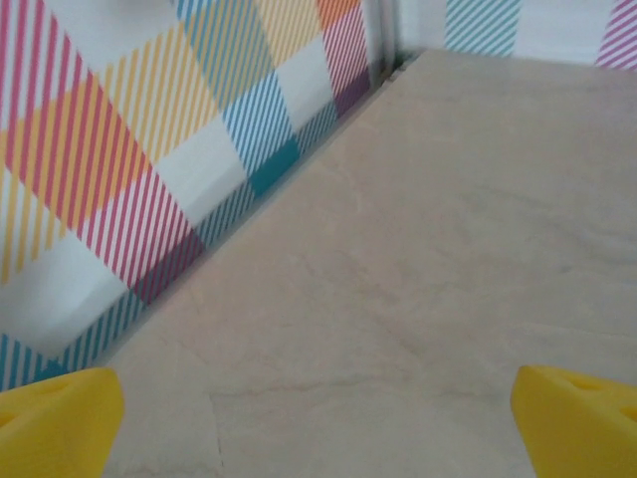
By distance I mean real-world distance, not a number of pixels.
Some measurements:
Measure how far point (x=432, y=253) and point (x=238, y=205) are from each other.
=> about 242 mm
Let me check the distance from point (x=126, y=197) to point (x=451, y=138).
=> about 320 mm
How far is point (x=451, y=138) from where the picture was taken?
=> about 400 mm
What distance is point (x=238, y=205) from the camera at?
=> about 463 mm
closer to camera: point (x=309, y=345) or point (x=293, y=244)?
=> point (x=309, y=345)
